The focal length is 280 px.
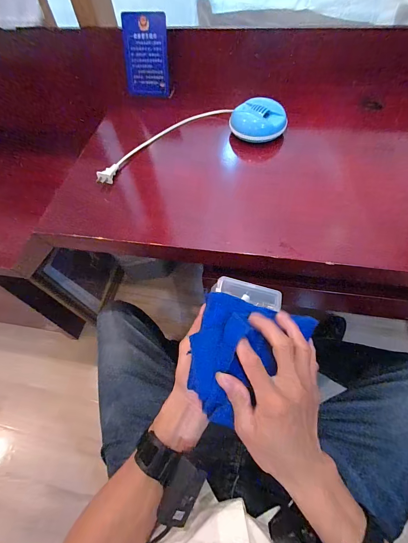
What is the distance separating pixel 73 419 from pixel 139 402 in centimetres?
89.7

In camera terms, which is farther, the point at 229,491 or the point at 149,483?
the point at 229,491

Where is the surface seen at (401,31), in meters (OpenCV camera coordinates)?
(0.412, -0.503, 0.588)

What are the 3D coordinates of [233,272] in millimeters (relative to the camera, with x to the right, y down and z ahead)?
(135, 6, 1293)

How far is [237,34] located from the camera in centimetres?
67.6

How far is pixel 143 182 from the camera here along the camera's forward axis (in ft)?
3.680

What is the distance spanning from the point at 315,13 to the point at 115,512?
0.944 metres

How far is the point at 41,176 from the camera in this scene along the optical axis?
1107 millimetres

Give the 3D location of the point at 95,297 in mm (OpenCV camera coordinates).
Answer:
(-450, 109, 1169)

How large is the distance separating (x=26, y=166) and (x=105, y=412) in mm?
999

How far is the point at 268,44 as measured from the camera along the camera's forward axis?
676 millimetres

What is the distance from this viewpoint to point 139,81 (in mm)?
664

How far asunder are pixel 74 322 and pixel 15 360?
87.9cm

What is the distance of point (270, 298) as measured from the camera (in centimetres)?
37.6

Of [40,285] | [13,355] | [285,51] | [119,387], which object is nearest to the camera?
[119,387]

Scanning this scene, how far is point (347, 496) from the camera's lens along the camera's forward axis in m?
0.284

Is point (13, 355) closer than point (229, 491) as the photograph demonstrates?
No

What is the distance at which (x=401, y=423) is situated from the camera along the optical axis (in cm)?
47.4

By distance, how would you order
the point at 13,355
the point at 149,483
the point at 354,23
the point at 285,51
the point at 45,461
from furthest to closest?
the point at 13,355, the point at 45,461, the point at 285,51, the point at 354,23, the point at 149,483

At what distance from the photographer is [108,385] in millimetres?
536

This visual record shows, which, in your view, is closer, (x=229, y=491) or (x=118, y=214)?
(x=229, y=491)

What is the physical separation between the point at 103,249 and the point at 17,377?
113.4 centimetres

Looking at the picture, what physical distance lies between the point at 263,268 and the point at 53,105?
38.20 inches
